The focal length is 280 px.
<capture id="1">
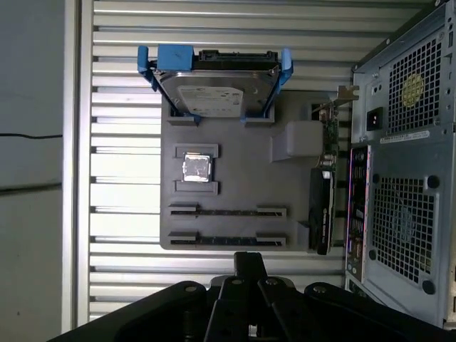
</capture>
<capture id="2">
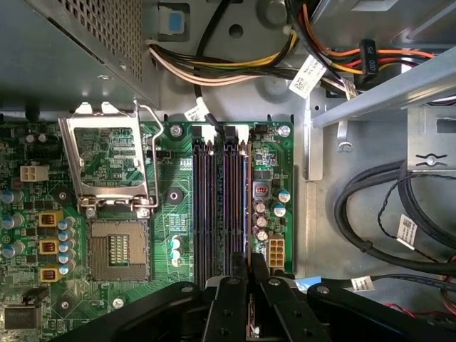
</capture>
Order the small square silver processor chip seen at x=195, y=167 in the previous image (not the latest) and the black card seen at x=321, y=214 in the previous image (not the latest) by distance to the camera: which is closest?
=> black card
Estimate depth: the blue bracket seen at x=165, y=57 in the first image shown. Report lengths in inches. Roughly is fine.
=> 8
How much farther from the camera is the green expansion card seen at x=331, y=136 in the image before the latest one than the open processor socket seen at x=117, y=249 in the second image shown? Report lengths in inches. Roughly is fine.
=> 4
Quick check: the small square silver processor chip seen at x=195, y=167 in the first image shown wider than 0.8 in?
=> Yes
